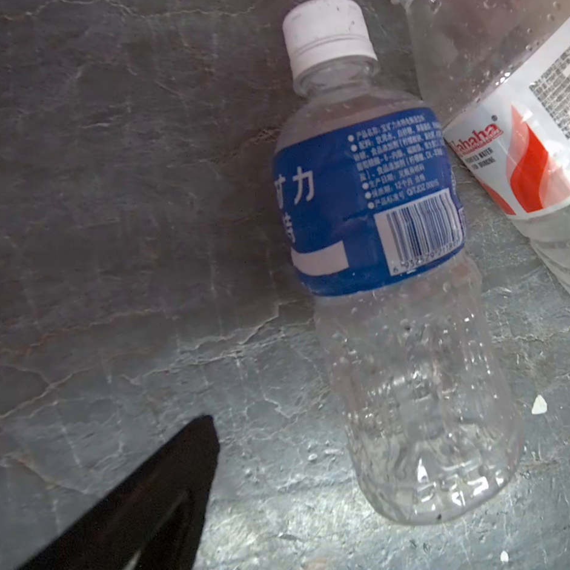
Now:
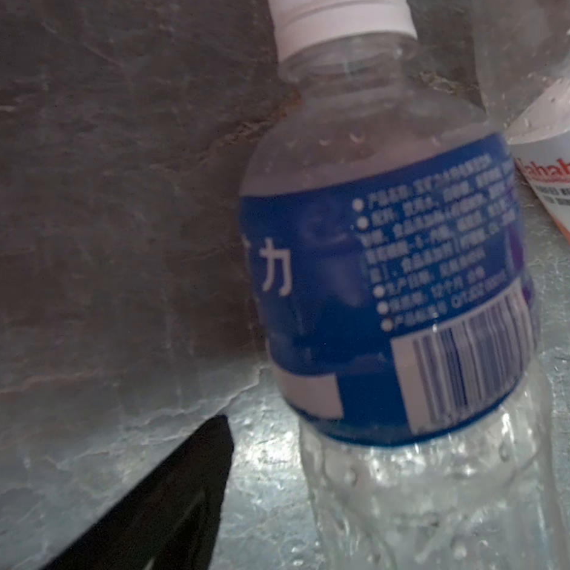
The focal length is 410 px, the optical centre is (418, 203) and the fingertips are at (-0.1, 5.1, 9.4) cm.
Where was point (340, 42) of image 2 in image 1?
[331, 61]
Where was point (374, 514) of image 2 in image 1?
[371, 337]
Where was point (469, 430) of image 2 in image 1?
[426, 278]
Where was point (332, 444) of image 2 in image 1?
[340, 301]
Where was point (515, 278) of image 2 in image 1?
[445, 187]
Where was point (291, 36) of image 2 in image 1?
[302, 61]
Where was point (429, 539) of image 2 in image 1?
[409, 355]
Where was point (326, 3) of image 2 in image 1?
[323, 40]
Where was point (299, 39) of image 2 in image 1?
[307, 62]
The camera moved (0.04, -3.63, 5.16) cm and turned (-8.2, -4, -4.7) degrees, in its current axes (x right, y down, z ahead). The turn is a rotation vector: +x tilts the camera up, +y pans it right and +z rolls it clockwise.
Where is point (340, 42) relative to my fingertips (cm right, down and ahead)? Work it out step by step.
Same point in image 1: (331, 61)
Lens distortion: small, but non-square pixels can throw off triangulation
Depth ≈ 8.0 cm
Right of the camera = (x - centre x) * depth / focal length = (340 - 418) * 8.0 / 410 = -1.5 cm
Down from the camera = (y - centre y) * depth / focal length = (42 - 203) * 8.0 / 410 = -3.1 cm
From the fingertips = (right, down, depth) - fingertips = (-1.5, -3.1, 8.0) - (-0.1, 5.1, 9.4) = (-1.4, -8.2, -1.4) cm
Between the fingers? no
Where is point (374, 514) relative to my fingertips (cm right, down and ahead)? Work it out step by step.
Same point in image 1: (371, 337)
Lens distortion: small
With the camera's turn undone = (371, 337) rotated by (8.2, 4, 4.7) degrees = (393, 271)
Disparity in y = 271 - 514 = -243 px
Pixels from centre = 271 - 203 = 68 px
Depth = (focal length * move down - pixels from centre * move ahead) / disparity = (410 * (-3.63) - 68 * 5.16) / (-243) = (-1488.3 - 350.88) / (-243) = -1839.18 / (-243) = 7.6 cm
Right of the camera ≈ -0.8 cm
Down from the camera ≈ 5.4 cm
From the fingertips = (right, down, depth) - fingertips = (-0.8, 5.4, 7.6) - (-0.1, 5.1, 9.4) = (-0.7, 0.3, -1.8) cm
Between the fingers? yes
